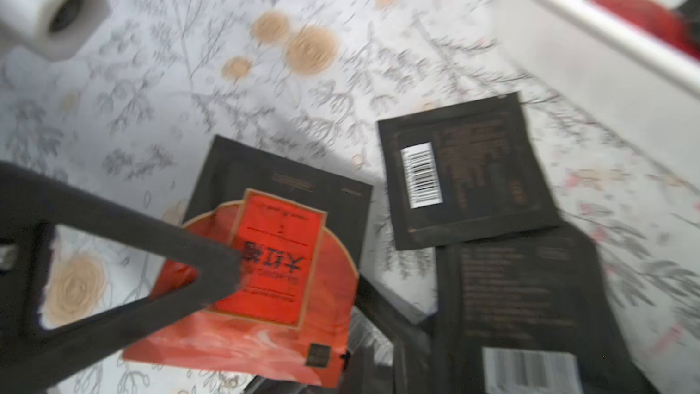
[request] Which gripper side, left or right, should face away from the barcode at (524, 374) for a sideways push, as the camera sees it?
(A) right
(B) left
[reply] B
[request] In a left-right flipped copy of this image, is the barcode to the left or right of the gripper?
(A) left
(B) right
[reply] A
